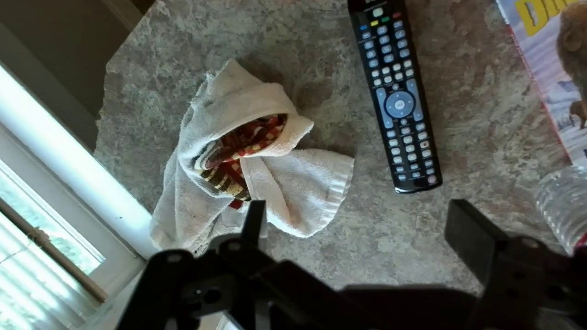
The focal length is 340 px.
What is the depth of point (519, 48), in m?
0.297
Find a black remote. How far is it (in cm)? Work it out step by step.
Location: (378, 15)
Edges: (372, 98), (422, 86)
Span in pixels = √((422 - 372)² + (98 - 86)²) = 51 px
Real span ≈ 4.4 cm
Depth = focal length · real span / span in pixels = 340 · 4.4 / 51 = 29.3 cm
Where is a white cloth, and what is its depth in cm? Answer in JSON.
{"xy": [298, 179], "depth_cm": 37.5}
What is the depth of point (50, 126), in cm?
50.0
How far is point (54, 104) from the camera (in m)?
0.520
